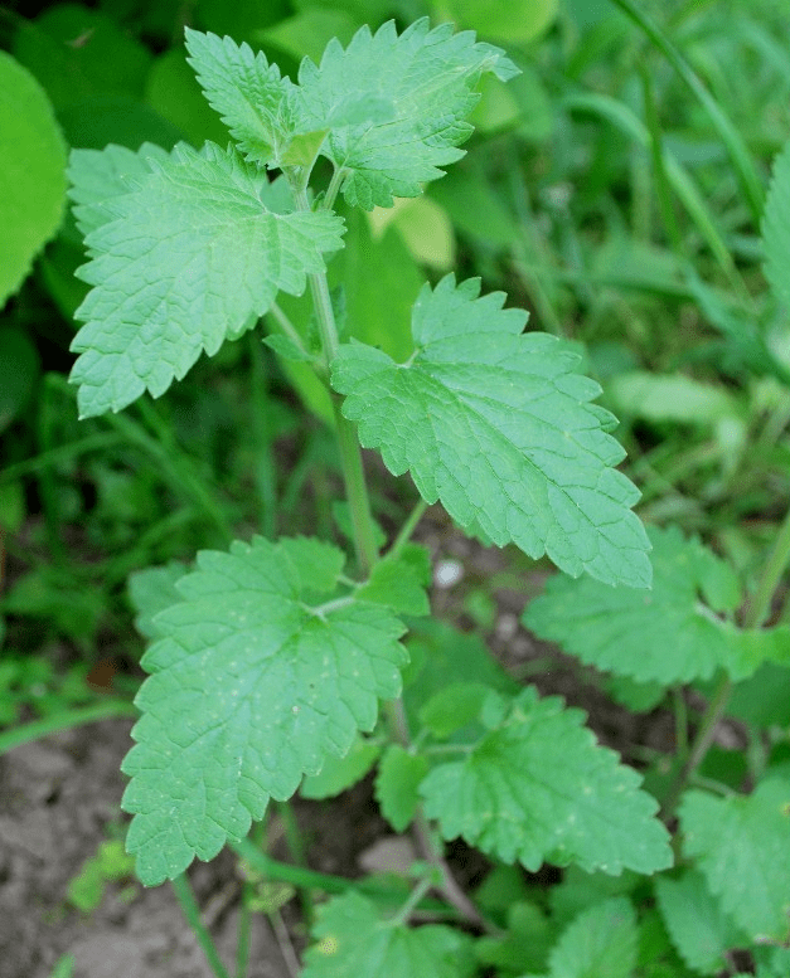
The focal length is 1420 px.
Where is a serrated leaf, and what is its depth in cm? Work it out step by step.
Position in the image: (247, 696)
Edge pixels: (139, 875), (338, 553)
Apparent span = sqrt((338 - 139)^2 + (875 - 553)^2) = 379 px
Physical span: about 6.3 cm
Distance from the camera = focal length * physical span / apparent span = 1420 * 6.3 / 379 = 23.6 cm
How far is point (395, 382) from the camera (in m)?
0.231
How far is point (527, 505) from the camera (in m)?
0.227
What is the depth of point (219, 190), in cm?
21.8
